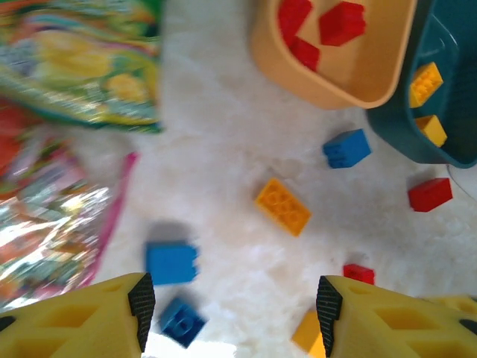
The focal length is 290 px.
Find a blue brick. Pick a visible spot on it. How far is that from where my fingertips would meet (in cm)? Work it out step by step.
Where the fingertips would meet: at (236, 288), depth ≈ 9.4 cm
Blue brick: at (181, 321), depth ≈ 25.6 cm
Ahead = object depth − fingertip depth = 25.6 − 9.4 = 16.2 cm
Right of the fingertips ≈ -4.7 cm
Down from the fingertips ≈ 8.8 cm
Total distance = √(ahead² + right² + down²) = √(16.2² + (-4.7)² + 8.8²) = 19.0 cm
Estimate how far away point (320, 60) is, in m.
0.348
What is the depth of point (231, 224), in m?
0.302
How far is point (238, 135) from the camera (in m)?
0.307
